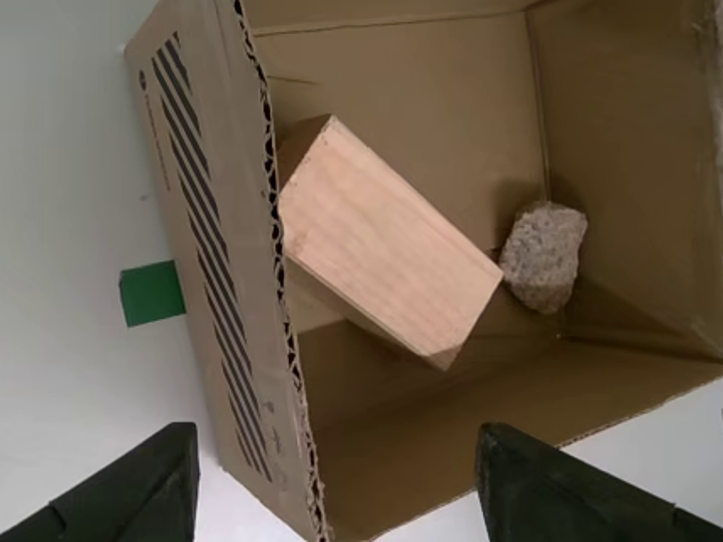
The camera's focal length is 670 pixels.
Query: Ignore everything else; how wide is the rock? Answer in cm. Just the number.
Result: 4.6
